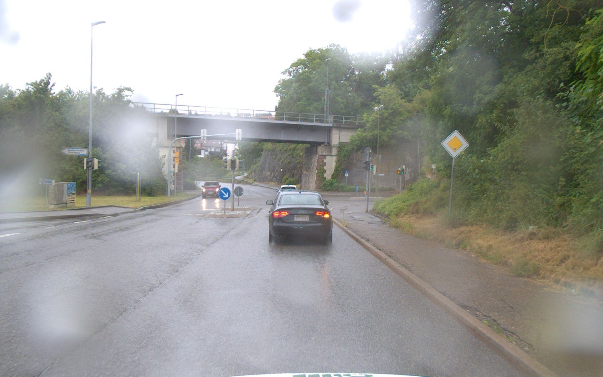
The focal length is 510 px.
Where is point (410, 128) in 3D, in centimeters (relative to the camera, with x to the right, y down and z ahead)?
(1235, -644, 6006)

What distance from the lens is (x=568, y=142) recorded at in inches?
390

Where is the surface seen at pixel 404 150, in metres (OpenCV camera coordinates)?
(11.64, -3.97, 60.52)

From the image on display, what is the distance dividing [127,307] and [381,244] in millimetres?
7863

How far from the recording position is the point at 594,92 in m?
9.80

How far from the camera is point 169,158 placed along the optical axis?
160 feet

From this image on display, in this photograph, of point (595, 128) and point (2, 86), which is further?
point (2, 86)

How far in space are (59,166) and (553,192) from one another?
41.7 meters

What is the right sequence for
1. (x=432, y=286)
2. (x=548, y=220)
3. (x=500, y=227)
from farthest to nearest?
(x=500, y=227), (x=548, y=220), (x=432, y=286)

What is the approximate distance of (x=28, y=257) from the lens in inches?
420

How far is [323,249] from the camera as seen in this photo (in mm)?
12810

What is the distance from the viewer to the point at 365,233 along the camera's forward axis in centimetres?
1641

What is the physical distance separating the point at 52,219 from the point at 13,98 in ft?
111

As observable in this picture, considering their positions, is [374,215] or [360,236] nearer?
[360,236]

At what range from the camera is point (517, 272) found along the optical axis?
9.01 metres

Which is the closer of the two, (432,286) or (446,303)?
(446,303)

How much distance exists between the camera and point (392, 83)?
2195 cm

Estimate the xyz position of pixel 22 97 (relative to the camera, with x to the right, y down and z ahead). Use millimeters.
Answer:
(-26321, -7754, 46994)

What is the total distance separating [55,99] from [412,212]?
143ft

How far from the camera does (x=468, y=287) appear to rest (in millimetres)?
7500

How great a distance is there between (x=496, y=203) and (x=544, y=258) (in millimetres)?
3793

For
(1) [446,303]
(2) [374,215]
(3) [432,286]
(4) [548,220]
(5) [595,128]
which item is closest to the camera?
(1) [446,303]

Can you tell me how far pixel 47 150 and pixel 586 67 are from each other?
1670 inches
